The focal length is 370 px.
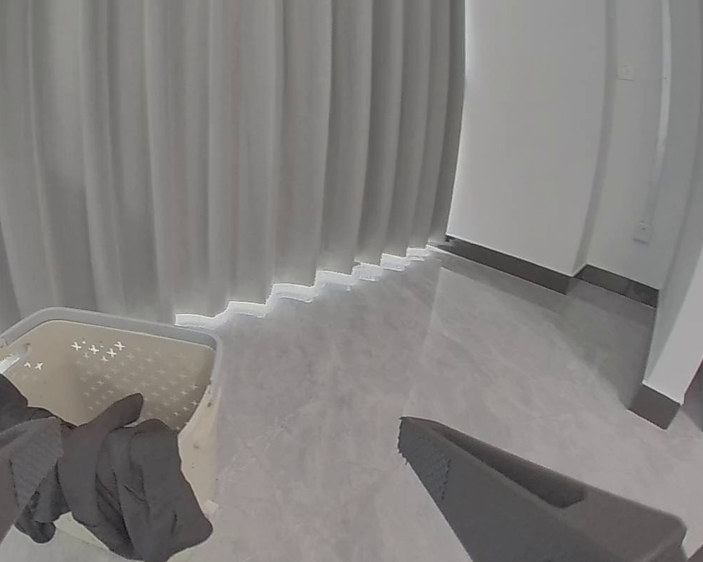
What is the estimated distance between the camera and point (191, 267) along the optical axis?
1.09 m

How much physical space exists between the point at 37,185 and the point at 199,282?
59.4 centimetres

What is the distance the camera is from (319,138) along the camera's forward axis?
1.24 m

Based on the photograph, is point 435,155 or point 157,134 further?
point 435,155

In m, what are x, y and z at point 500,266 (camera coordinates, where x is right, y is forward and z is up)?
(0.809, 2.030, 0.068)

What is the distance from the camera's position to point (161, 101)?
80.3cm

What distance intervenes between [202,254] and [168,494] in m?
0.89

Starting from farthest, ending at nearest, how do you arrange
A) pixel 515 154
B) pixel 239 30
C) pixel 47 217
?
1. pixel 515 154
2. pixel 239 30
3. pixel 47 217

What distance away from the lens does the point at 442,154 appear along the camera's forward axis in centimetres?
191.8

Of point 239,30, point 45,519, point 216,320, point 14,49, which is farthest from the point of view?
point 216,320

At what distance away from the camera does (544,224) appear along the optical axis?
6.010 feet

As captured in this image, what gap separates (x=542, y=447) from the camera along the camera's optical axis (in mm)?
899

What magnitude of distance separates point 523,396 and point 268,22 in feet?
4.37

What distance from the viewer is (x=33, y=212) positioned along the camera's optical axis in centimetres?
69.8

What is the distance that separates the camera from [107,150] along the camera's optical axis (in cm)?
77.4

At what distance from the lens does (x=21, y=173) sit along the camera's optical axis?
2.079ft

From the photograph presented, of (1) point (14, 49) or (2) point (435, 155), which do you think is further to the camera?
(2) point (435, 155)

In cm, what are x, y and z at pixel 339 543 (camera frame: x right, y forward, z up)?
(0.8, 61.8, -48.0)

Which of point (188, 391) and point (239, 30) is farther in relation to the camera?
point (239, 30)

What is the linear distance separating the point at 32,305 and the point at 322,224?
107.1cm

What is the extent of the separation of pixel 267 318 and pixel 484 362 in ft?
2.44

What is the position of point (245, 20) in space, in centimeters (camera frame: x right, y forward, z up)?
(-26.9, 90.4, 77.7)

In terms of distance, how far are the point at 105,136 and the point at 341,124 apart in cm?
85.5
